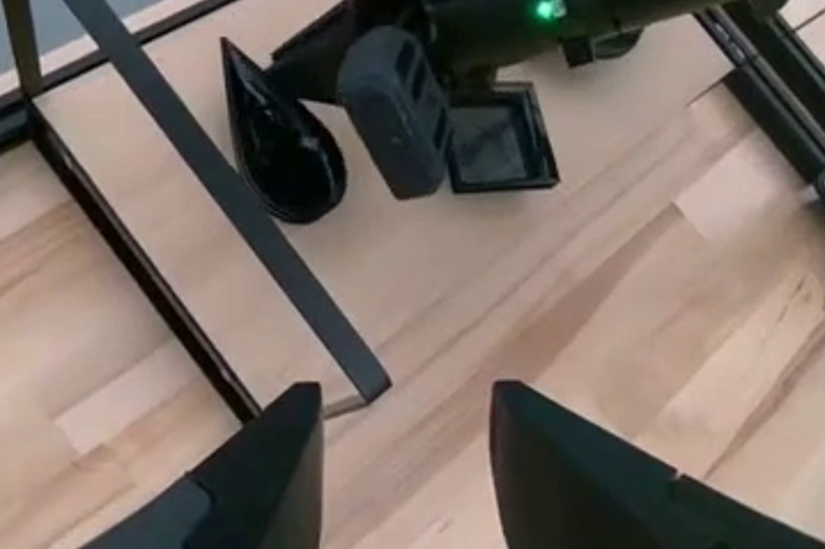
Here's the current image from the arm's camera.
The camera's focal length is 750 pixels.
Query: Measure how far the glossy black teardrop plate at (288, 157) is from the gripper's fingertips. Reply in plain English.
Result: roughly 271 millimetres
